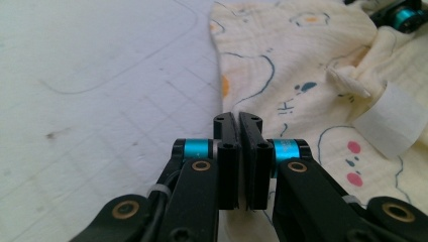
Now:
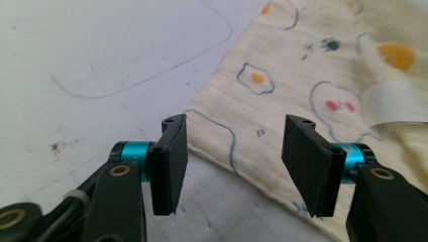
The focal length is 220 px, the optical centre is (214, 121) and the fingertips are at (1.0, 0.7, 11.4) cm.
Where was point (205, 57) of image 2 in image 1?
[175, 45]
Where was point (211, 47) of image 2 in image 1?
[179, 36]
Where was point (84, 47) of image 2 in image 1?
[65, 53]
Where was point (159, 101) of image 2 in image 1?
[137, 87]
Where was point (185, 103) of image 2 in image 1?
[159, 85]
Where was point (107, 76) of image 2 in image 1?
[88, 73]
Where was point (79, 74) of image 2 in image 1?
[63, 75]
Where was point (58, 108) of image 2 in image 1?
[49, 105]
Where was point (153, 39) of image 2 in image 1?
[127, 37]
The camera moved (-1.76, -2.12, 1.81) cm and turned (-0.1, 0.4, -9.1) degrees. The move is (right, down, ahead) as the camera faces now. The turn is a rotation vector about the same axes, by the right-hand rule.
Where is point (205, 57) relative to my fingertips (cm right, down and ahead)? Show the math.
Same point in image 1: (175, 45)
Lens distortion: small
Corrected for the turn = (175, 45) rotated by (0.1, -0.4, 9.1) degrees = (186, 39)
Parallax in x = 186 - 205 = -19 px
Pixels from centre = 186 - 214 = -28 px
Depth = (focal length × move right - pixels from centre × move ahead) / parallax = (220 × (-1.76) - (-28) × 1.81) / (-19) = (-387.2 - (-50.68)) / (-19) = -336.52 / (-19) = 17.7 cm
Right of the camera = (x - centre x) × depth / focal length = (205 - 214) × 17.7 / 220 = -0.7 cm
Down from the camera = (y - centre y) × depth / focal length = (57 - 121) × 17.7 / 220 = -5.1 cm
Offset = (right, down, depth) - fingertips = (-0.7, -5.1, 17.7) - (1.0, 0.7, 11.4) = (-1.7, -5.8, 6.3) cm
Between the fingers? no
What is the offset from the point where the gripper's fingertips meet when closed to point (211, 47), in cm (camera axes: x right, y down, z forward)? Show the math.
Same point in image 1: (179, 36)
Lens distortion: small
Corrected for the turn = (179, 36) rotated by (0.1, -0.4, 9.1) degrees = (191, 31)
Parallax in x = 191 - 211 = -20 px
Pixels from centre = 191 - 214 = -23 px
Depth = (focal length × move right - pixels from centre × move ahead) / parallax = (220 × (-1.76) - (-23) × 1.81) / (-20) = (-387.2 - (-41.63)) / (-20) = -345.57 / (-20) = 17.3 cm
Right of the camera = (x - centre x) × depth / focal length = (211 - 214) × 17.3 / 220 = -0.2 cm
Down from the camera = (y - centre y) × depth / focal length = (47 - 121) × 17.3 / 220 = -5.8 cm
Offset = (right, down, depth) - fingertips = (-0.2, -5.8, 17.3) - (1.0, 0.7, 11.4) = (-1.2, -6.5, 5.9) cm
Between the fingers? no
